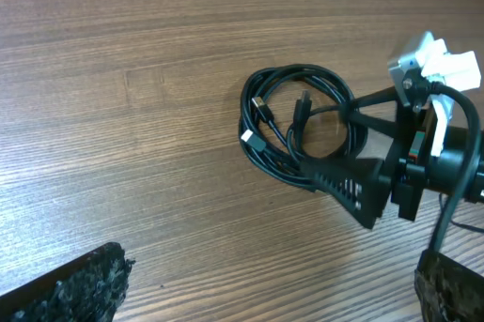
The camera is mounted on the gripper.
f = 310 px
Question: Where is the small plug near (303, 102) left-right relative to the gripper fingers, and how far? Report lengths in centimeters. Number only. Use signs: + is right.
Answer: 3.3

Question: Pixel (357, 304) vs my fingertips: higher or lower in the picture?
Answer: lower

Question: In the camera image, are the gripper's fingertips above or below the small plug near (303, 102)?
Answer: below

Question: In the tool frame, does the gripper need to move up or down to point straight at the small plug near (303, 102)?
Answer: down

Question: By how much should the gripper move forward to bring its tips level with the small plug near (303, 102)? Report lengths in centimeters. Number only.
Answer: 27.1

